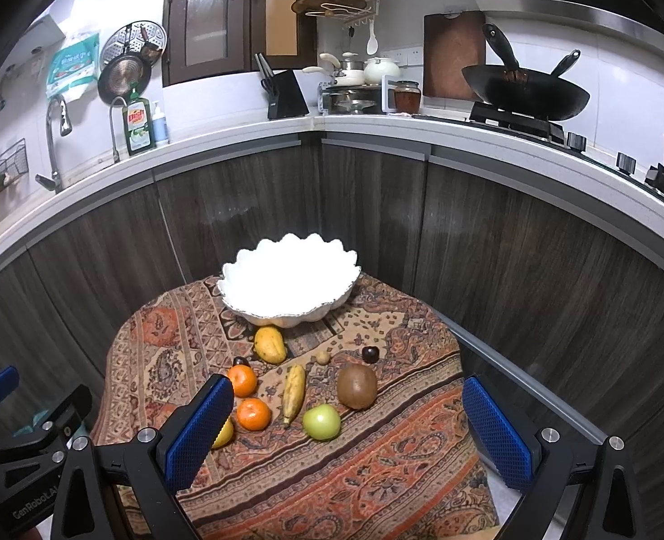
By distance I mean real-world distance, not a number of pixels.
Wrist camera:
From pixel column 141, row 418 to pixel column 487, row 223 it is 65 centimetres.
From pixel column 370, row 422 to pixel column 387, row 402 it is 4 centimetres.
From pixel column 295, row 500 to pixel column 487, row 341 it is 45 centimetres.
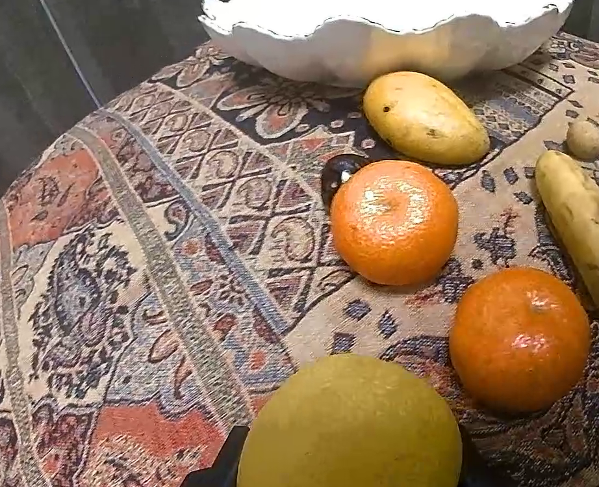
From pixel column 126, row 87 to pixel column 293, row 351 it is 43 centimetres.
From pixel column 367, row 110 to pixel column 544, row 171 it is 10 centimetres.
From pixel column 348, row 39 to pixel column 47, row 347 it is 22 centimetres.
